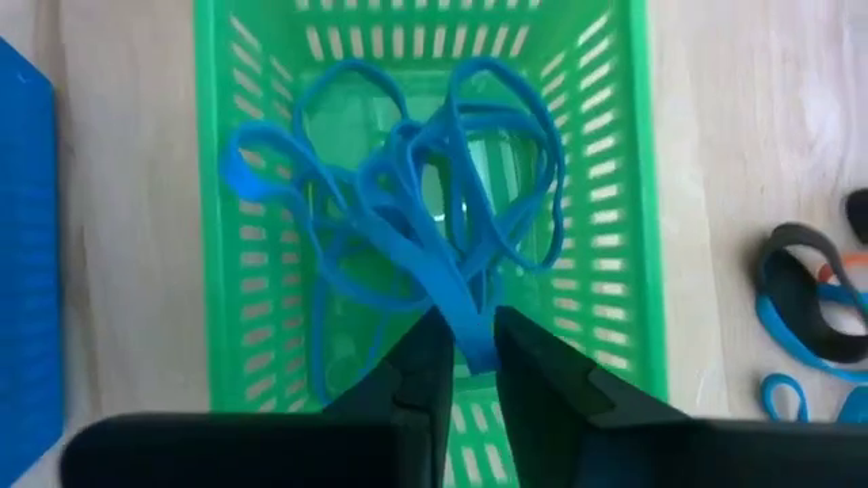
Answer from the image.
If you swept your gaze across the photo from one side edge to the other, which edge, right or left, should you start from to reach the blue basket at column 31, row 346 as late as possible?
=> right
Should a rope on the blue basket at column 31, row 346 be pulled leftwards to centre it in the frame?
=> no
